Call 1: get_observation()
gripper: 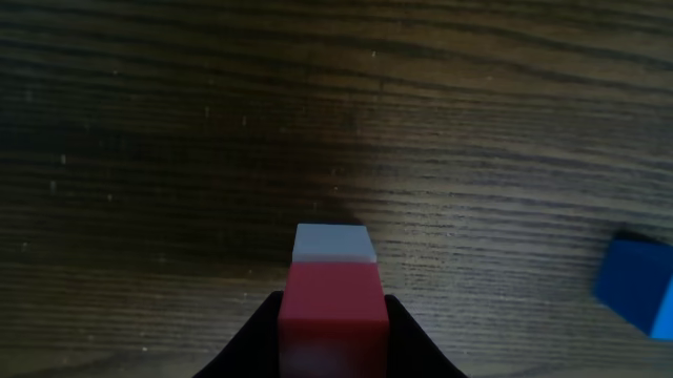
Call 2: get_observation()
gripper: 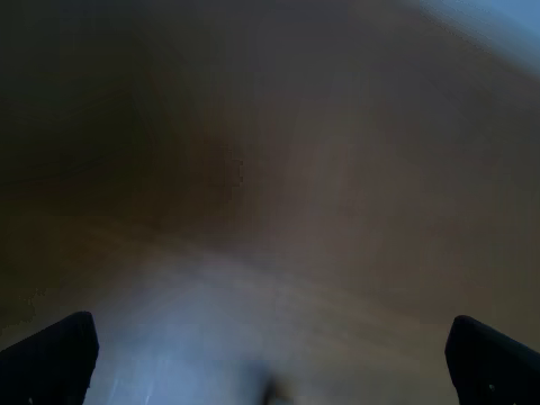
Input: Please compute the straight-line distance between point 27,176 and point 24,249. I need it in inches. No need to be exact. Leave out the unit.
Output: 2
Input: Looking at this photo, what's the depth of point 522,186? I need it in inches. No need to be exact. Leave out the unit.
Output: 17
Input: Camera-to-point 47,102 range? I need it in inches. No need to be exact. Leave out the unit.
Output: 11
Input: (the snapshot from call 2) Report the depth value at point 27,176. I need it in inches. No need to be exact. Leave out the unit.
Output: 11
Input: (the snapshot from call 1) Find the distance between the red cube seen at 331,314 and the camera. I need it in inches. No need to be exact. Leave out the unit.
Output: 3
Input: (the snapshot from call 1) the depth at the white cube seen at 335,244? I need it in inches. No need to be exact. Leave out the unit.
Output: 4
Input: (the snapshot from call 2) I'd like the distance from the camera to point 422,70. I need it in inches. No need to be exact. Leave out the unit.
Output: 16
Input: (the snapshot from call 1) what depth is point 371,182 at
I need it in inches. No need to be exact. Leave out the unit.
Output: 5
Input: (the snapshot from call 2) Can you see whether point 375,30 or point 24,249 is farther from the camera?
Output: point 375,30
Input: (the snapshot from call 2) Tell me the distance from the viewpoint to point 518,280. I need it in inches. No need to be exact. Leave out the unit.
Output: 16
